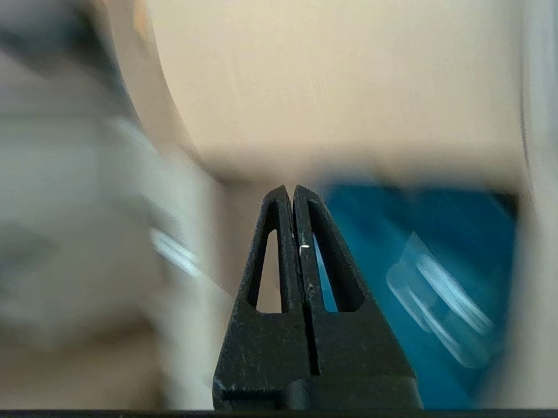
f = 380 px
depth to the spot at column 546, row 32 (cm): 23.4
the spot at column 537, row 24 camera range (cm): 23.7
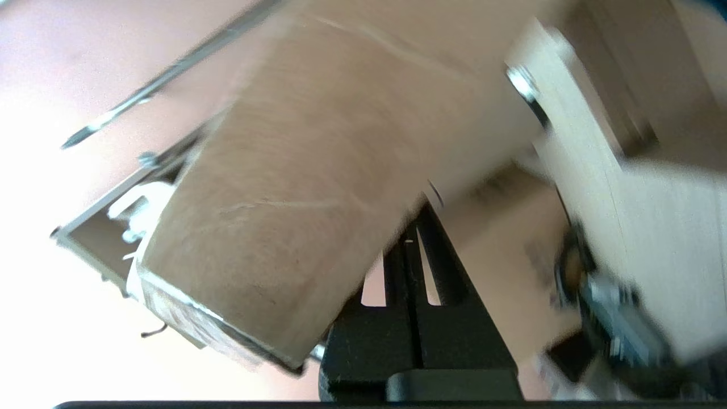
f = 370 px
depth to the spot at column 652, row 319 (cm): 80.3
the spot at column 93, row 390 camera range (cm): 102.5
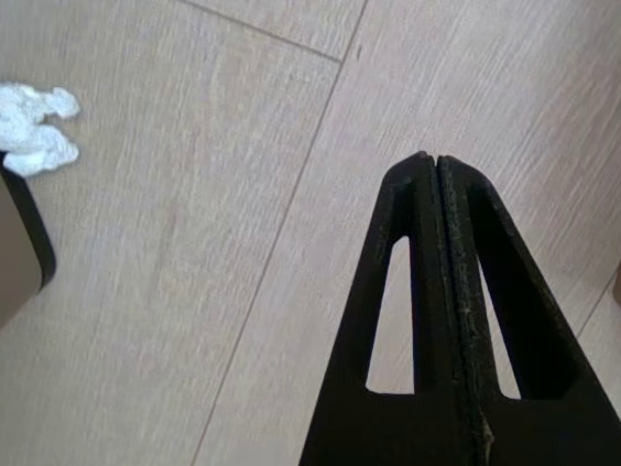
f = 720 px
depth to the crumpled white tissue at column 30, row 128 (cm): 41.0
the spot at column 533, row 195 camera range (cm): 41.5
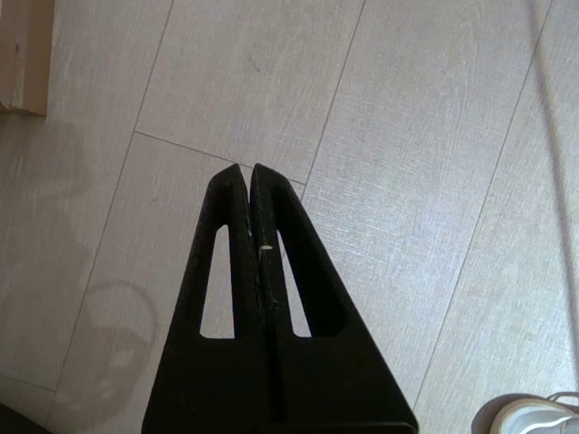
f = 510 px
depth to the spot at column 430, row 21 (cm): 58.1
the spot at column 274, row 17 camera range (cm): 55.3
